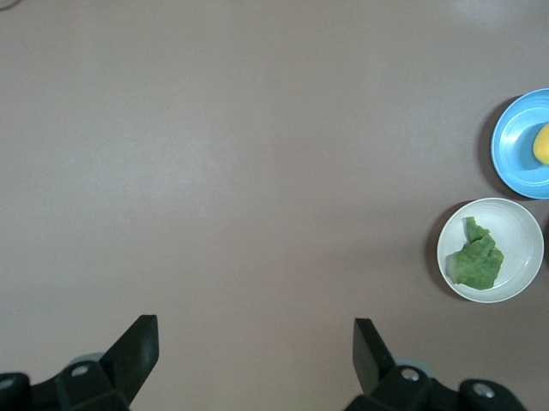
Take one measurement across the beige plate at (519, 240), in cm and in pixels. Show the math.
Physical size ≈ 19.8 cm
Edge pixels: (490, 198), (490, 302)
Size in pixels = 302 - 198 = 104 px
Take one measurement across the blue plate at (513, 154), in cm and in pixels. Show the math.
Physical size ≈ 17.5 cm
Edge pixels: (519, 97), (519, 194)
Size in pixels = 194 - 97 = 97 px
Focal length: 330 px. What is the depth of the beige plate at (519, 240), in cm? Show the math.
Distance from the camera = focal length * physical size / size in pixels = 330 * 19.8 / 104 = 62.8 cm
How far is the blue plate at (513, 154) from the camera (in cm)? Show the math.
Distance from the camera = focal length * physical size / size in pixels = 330 * 17.5 / 97 = 59.5 cm
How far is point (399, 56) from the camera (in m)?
0.60
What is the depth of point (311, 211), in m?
0.63
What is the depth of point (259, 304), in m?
0.64
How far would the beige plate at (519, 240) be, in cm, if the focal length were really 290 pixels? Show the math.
Distance from the camera = focal length * physical size / size in pixels = 290 * 19.8 / 104 = 55.2 cm
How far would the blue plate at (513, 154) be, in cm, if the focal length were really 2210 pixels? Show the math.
Distance from the camera = focal length * physical size / size in pixels = 2210 * 17.5 / 97 = 398.7 cm
